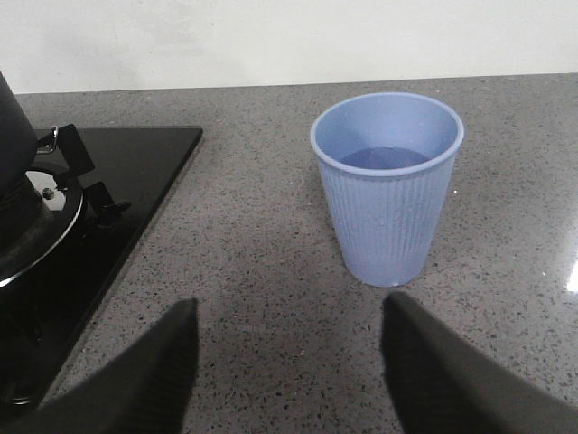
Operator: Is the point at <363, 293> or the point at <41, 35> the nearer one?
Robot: the point at <363, 293>
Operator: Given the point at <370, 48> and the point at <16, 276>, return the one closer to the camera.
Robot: the point at <16, 276>
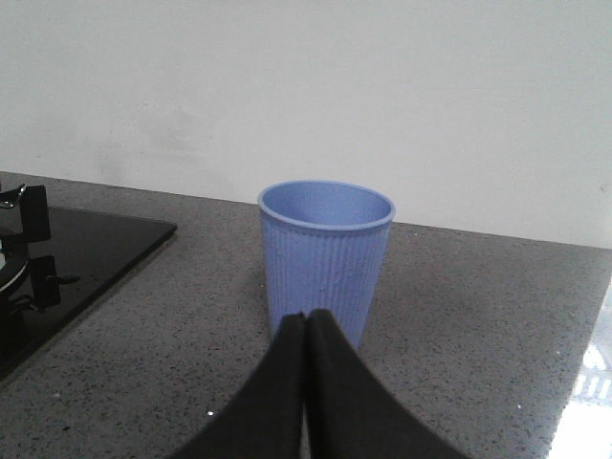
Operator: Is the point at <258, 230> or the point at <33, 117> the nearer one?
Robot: the point at <258, 230>
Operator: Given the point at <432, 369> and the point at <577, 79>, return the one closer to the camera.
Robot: the point at <432, 369>
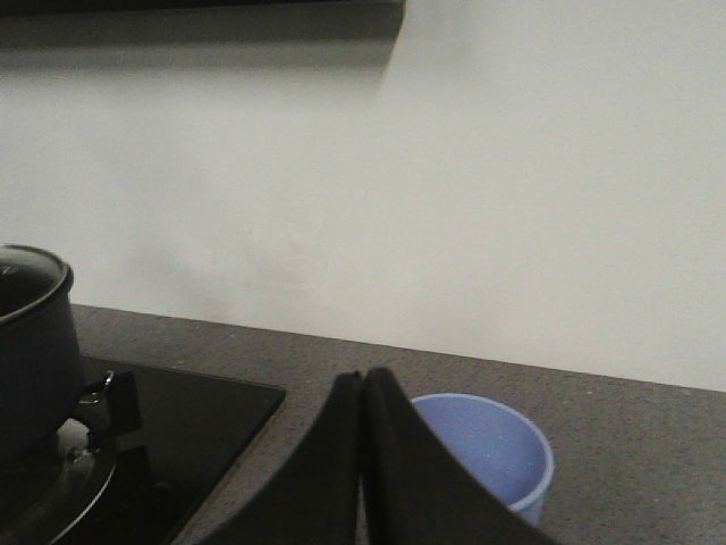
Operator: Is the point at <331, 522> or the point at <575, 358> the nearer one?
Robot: the point at <331, 522>
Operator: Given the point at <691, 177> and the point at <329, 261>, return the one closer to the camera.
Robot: the point at <691, 177>
